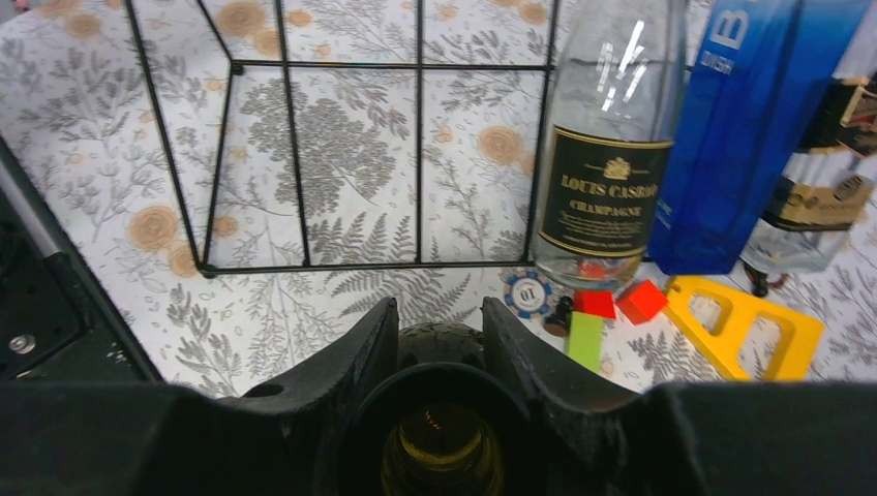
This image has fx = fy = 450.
Q: Is the red block at column 643, row 300 too wide to grasp if the fingers open to 4.9 cm? Write 1 for yes and 0 for no.
A: 0
Q: Relative to the red block at column 643, row 300, is the bottle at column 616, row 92 up or down in the image?
A: Up
Q: On screen, is the bottle positioned down or up compared with the green block at column 585, row 328?
A: Up
